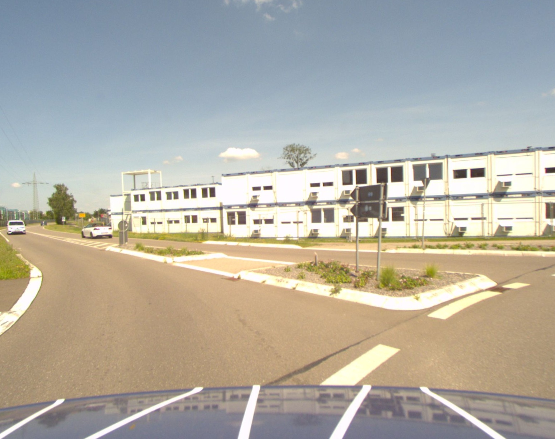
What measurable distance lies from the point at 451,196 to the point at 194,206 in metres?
25.4

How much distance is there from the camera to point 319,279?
8.19 metres

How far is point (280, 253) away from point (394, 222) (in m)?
12.1

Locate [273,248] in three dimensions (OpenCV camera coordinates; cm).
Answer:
(-29, 153, 1735)

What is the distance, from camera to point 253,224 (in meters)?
27.5

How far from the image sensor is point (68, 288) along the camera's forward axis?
26.2ft

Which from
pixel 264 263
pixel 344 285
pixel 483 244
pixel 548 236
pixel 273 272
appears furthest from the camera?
pixel 548 236

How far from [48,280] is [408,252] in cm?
1267

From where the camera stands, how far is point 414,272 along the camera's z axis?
9.46 meters

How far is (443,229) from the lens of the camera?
23063 millimetres

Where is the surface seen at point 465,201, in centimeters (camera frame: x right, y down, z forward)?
(1232, -117, 2259)

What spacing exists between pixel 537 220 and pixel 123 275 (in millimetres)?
23886

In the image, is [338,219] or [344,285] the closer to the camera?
[344,285]

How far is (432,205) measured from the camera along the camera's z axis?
23246 millimetres

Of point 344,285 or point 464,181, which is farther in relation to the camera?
point 464,181

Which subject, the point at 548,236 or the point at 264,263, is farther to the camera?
the point at 548,236

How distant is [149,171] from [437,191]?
1381 inches

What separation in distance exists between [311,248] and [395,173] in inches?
643

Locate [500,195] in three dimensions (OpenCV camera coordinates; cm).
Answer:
(1418, -153, 2193)

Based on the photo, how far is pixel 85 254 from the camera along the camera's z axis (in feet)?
52.8

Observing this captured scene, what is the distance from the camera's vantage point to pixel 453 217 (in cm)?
2288

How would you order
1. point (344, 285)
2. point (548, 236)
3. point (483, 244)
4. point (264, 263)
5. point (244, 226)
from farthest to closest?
point (244, 226), point (548, 236), point (483, 244), point (264, 263), point (344, 285)

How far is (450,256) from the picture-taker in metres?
12.6
